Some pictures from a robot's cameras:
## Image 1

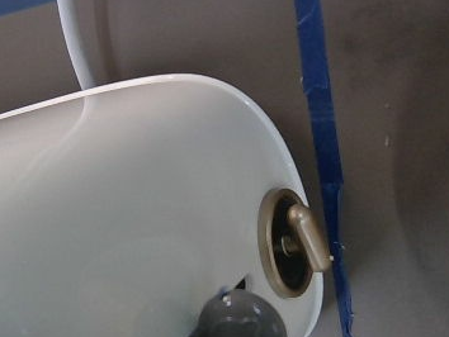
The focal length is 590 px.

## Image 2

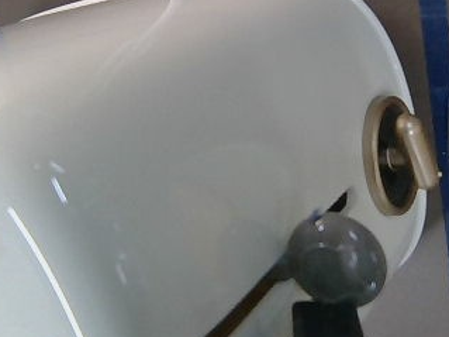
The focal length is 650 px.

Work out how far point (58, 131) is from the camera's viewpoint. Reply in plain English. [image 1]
The camera is 0.178 meters from point (58, 131).
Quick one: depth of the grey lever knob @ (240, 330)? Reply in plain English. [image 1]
0.158 meters or so.
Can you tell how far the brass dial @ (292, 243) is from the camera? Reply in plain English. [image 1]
About 0.206 meters from the camera.
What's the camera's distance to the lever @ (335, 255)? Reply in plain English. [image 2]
It's 0.158 meters away.
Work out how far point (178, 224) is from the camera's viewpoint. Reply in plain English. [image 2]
I'd estimate 0.140 meters.
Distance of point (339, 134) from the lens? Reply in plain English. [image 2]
Maybe 0.189 meters.
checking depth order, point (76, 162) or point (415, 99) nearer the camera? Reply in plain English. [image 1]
Should be point (76, 162).
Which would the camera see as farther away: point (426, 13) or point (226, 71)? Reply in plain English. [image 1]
Point (226, 71) is more distant.
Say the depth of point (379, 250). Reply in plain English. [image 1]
Close to 0.242 meters.
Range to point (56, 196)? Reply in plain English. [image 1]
0.146 meters or so.
